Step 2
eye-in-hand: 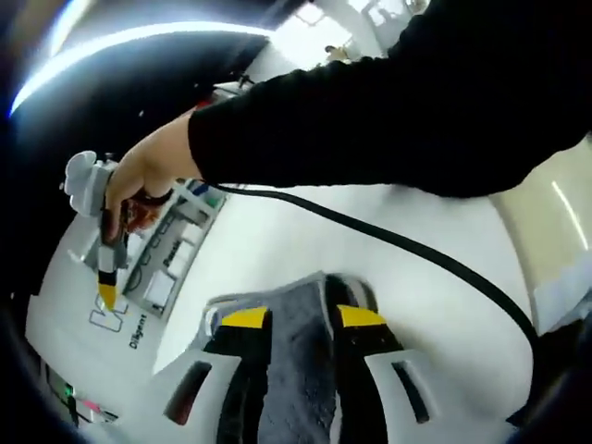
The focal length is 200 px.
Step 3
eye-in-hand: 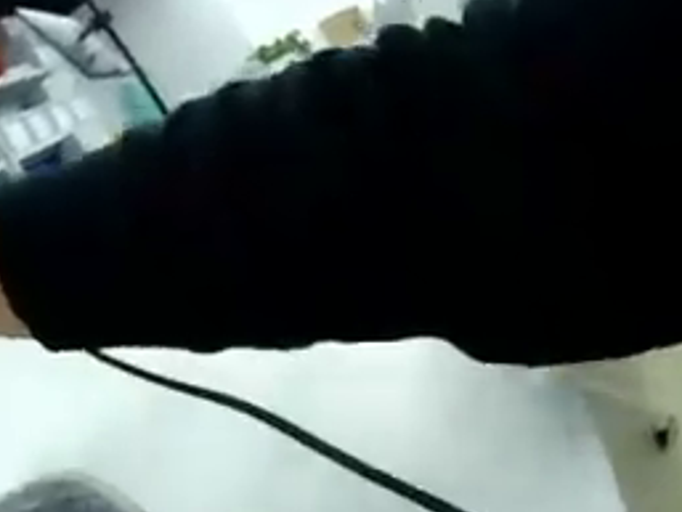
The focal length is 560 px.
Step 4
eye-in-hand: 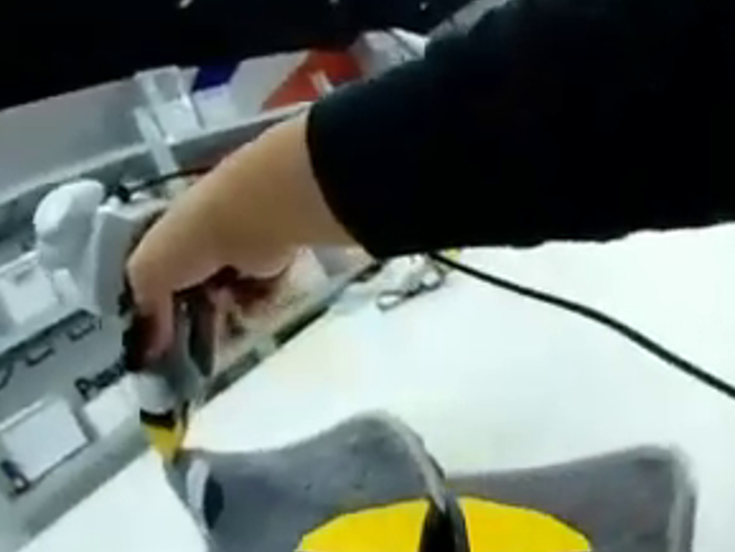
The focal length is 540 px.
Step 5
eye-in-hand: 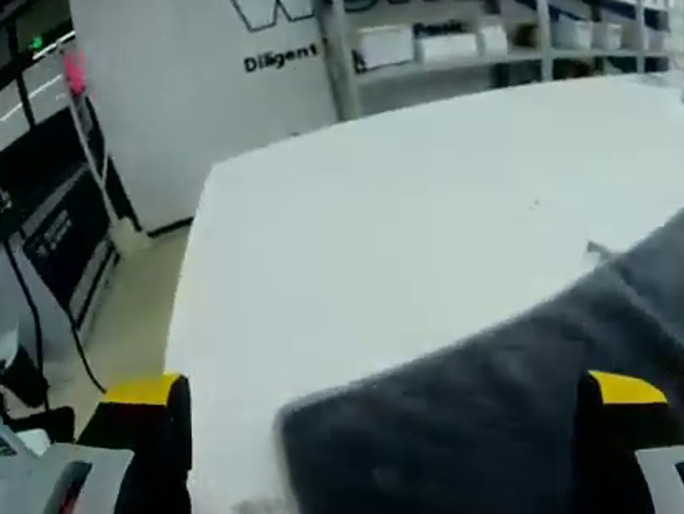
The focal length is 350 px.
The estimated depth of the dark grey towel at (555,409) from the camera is 19.8cm.
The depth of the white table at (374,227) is 44.1cm.
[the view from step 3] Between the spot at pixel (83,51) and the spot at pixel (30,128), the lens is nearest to the spot at pixel (83,51).
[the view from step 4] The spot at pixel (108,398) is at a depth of 228.8cm.
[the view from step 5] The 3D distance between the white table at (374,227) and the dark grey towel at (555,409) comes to 30.4cm.
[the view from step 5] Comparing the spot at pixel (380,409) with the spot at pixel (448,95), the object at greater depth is the spot at pixel (448,95).
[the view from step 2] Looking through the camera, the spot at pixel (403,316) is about 9.8cm away.
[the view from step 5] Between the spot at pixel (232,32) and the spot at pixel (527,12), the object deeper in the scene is the spot at pixel (527,12).
